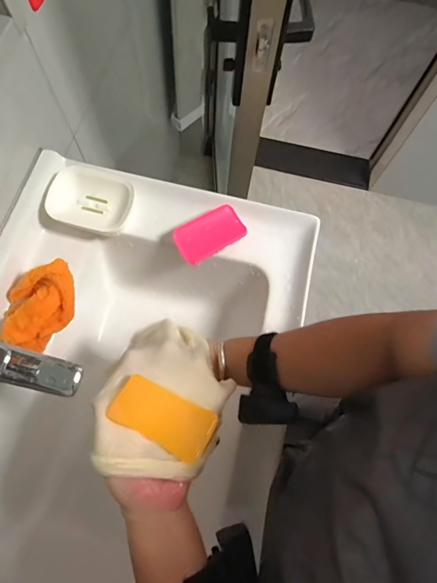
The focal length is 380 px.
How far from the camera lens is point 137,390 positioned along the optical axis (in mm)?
402

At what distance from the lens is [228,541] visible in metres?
0.37

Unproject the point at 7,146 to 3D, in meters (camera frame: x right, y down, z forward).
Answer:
(-0.338, -0.234, 0.610)

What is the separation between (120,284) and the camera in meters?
0.70

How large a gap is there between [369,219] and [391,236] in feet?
0.39

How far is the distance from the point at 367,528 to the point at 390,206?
1.67 m

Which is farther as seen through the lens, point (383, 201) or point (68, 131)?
point (383, 201)

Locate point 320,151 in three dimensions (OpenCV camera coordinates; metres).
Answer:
(0.463, -0.640, 1.729)

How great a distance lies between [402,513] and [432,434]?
0.168ft

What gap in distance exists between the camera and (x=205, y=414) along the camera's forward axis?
15.56 inches

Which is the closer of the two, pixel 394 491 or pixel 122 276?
pixel 394 491

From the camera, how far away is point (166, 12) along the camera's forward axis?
1.05 m

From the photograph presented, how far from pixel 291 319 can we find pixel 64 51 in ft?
1.96

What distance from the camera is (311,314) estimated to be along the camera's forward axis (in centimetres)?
139.7

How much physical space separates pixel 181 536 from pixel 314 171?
1.62m

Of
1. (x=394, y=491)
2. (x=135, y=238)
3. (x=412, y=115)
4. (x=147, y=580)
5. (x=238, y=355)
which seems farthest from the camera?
(x=412, y=115)

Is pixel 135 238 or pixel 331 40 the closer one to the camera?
pixel 135 238

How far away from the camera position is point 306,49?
68.73 inches

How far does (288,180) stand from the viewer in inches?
65.82

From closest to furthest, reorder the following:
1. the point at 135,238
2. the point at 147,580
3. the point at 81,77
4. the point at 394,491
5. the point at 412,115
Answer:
the point at 394,491, the point at 147,580, the point at 135,238, the point at 81,77, the point at 412,115

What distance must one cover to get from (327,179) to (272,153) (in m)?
0.27

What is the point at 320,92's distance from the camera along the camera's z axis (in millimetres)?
1940

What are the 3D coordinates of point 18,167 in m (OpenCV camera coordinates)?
(-0.333, -0.205, 0.631)
